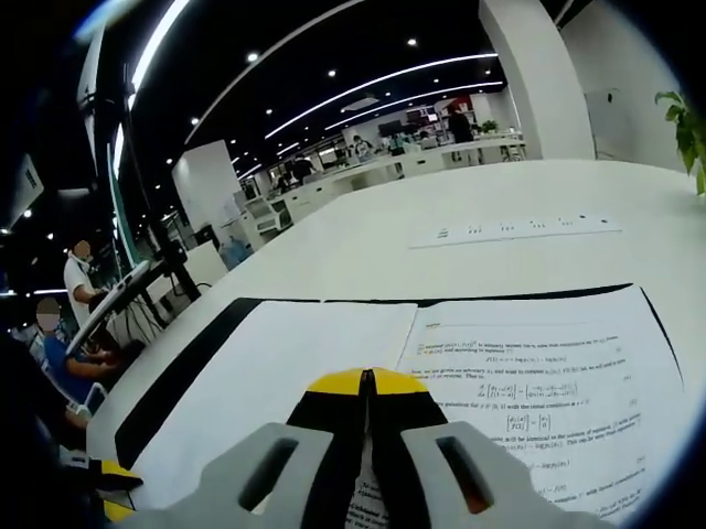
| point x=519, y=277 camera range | 166 mm |
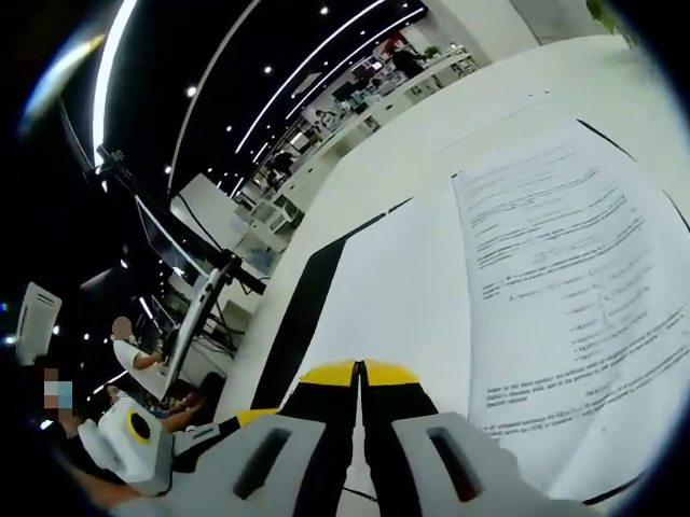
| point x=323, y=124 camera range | 4925 mm |
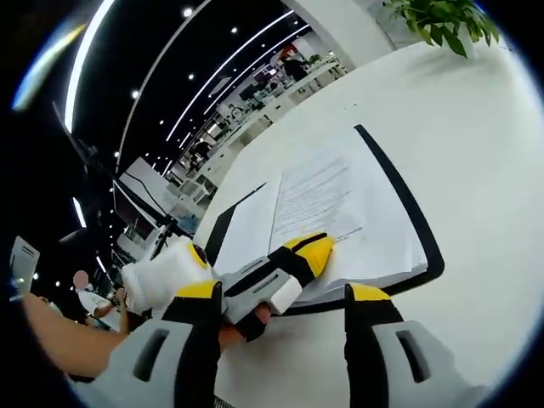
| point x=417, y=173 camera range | 160 mm |
